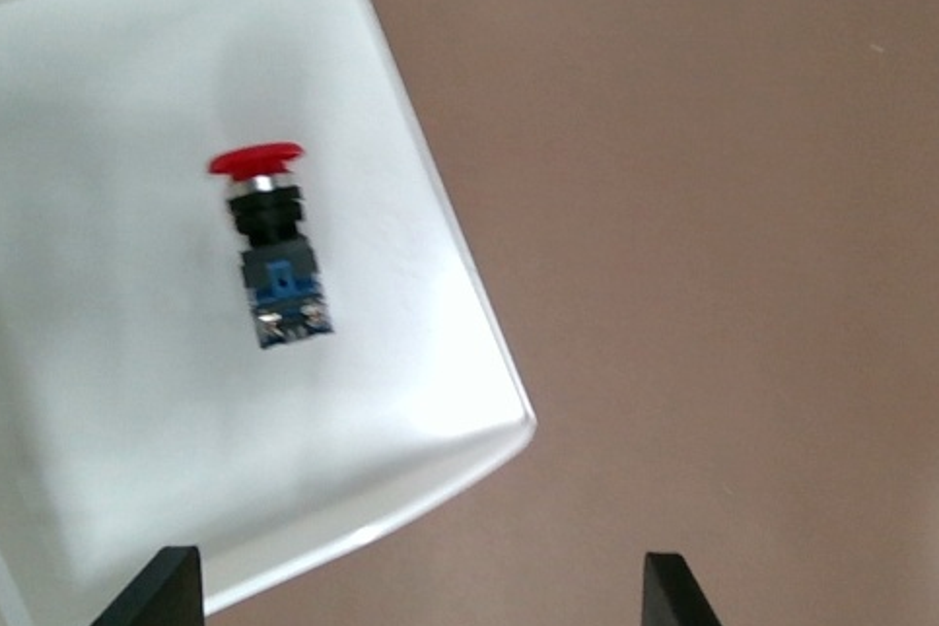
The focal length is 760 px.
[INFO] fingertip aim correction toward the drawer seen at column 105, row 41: left: 6 inches; up: 6 inches
